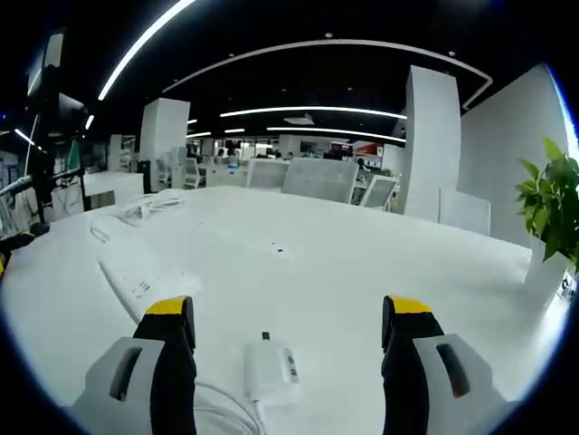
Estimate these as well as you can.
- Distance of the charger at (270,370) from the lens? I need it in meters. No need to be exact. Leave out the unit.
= 0.09
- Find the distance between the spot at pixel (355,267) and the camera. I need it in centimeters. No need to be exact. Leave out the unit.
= 31
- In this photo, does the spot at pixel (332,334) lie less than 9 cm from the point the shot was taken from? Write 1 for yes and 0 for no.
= 0
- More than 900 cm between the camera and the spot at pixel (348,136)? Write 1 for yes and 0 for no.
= 0
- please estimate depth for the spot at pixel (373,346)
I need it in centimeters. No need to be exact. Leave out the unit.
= 15
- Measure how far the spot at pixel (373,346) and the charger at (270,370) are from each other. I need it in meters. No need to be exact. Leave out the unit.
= 0.12
